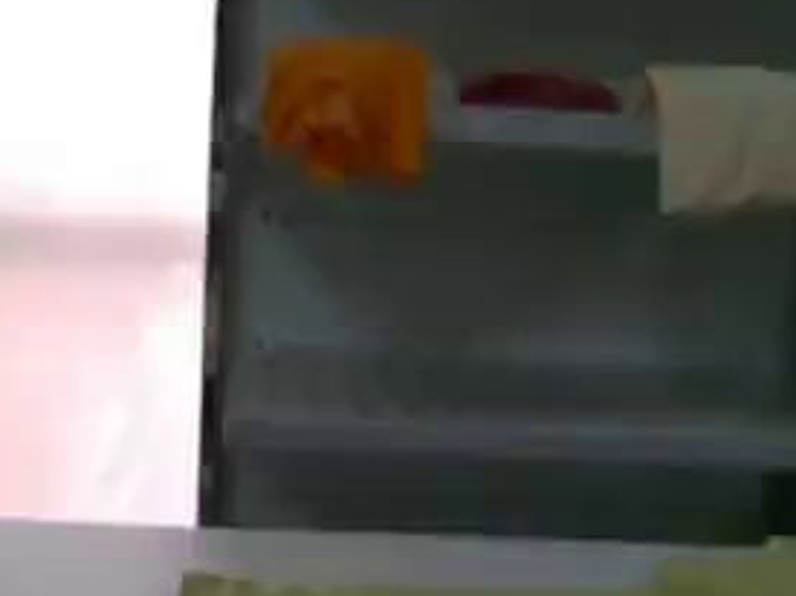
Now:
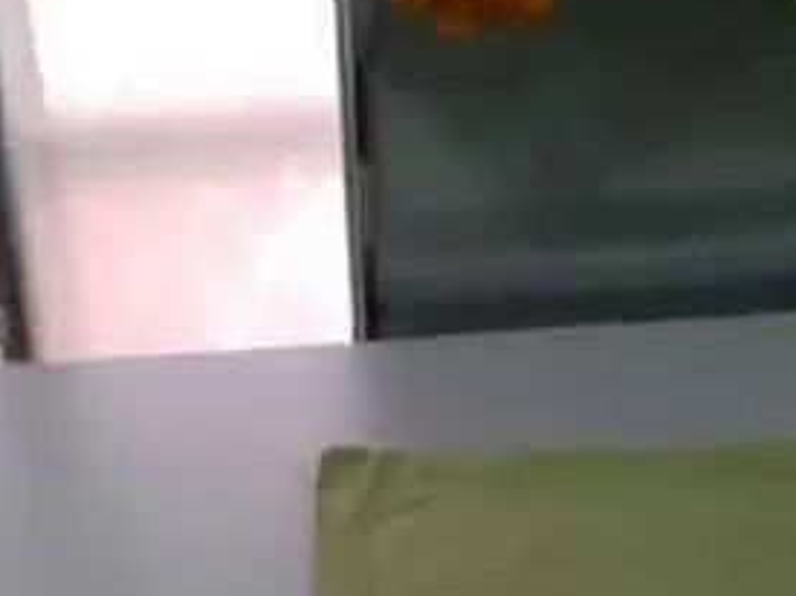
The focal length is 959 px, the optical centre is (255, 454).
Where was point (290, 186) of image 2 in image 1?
[152, 305]
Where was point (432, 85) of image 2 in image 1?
[304, 223]
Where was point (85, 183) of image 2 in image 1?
out of view
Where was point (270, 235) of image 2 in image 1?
[127, 349]
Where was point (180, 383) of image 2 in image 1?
out of view
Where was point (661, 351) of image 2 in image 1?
[494, 585]
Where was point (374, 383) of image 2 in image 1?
[161, 594]
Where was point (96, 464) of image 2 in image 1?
out of view
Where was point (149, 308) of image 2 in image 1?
out of view
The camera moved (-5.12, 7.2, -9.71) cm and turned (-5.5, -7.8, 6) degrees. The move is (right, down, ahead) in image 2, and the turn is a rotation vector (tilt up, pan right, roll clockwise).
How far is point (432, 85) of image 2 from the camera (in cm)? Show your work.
In image 1: (304, 223)
Lens distortion: small
Without the rotation = (304, 223) rotated by (5.5, 7.8, -6) degrees = (409, 108)
Disparity in x = 409 - 432 = -23 px
Pixels from centre = 409 - 255 = 154 px
Depth = (focal length * move right - pixels from centre * move ahead) / disparity = (959 * (-5.12) - 154 * (-9.71)) / (-23) = (-4910.08 - (-1495.34)) / (-23) = -3414.74 / (-23) = 148.5 cm
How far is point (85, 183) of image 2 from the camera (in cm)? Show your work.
In image 1: out of view, so can't triangulate
Estimated depth ≈ 182.0 cm
